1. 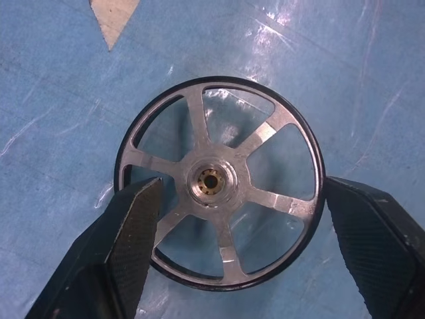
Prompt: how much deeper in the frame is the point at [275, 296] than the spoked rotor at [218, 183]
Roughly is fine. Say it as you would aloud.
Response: four centimetres

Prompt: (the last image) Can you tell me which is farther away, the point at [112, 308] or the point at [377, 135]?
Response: the point at [377, 135]

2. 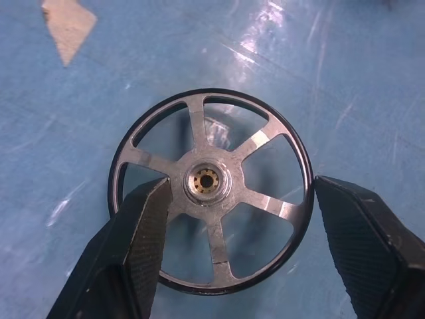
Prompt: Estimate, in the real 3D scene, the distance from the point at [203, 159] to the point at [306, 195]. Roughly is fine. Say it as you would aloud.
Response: four centimetres

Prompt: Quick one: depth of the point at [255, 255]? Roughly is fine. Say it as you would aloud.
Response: fourteen centimetres

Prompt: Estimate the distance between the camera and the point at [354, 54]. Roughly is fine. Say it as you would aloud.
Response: sixteen centimetres

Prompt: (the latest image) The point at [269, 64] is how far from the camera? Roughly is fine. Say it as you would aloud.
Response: fifteen centimetres

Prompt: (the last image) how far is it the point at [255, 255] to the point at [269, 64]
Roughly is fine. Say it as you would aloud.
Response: eleven centimetres

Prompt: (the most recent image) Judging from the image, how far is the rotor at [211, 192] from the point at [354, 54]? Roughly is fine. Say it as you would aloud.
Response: thirteen centimetres

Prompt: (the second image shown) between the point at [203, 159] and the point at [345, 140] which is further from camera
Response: the point at [345, 140]

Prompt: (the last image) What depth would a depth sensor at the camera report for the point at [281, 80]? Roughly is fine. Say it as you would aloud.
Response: fifteen centimetres

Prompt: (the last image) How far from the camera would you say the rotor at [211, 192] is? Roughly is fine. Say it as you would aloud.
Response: ten centimetres

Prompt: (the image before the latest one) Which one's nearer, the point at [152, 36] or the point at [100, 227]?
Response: the point at [100, 227]

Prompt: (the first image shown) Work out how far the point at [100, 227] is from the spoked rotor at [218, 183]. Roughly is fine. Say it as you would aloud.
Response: five centimetres

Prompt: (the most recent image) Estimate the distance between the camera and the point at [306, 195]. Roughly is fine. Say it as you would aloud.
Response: ten centimetres

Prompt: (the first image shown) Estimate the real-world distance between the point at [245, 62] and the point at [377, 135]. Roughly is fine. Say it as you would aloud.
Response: nine centimetres

